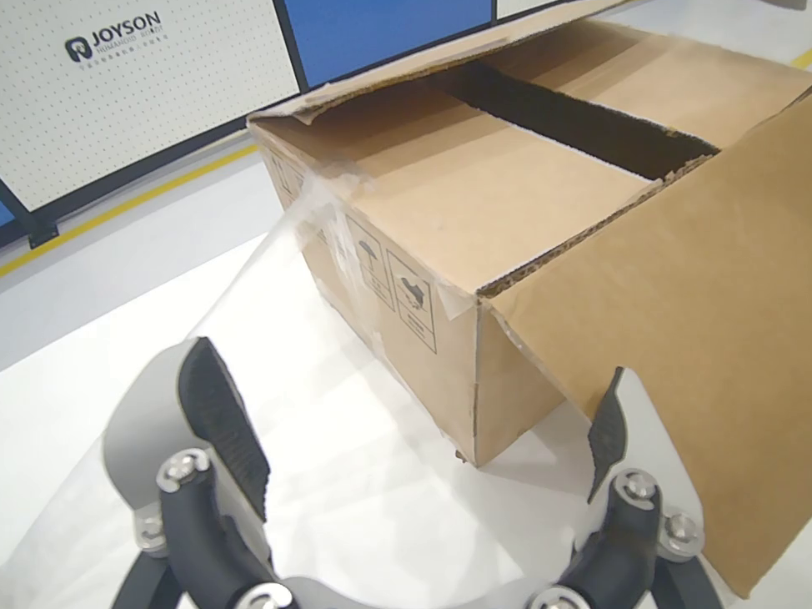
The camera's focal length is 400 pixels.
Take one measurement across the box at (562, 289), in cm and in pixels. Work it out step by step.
Actual size ~ 32.3 cm
Opposite edges: (477, 463), (685, 40)
Size in pixels = sqrt((685 - 477)**2 + (463 - 40)**2) = 471 px
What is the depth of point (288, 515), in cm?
26.9
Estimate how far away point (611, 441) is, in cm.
10.3
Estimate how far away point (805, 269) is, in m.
0.153
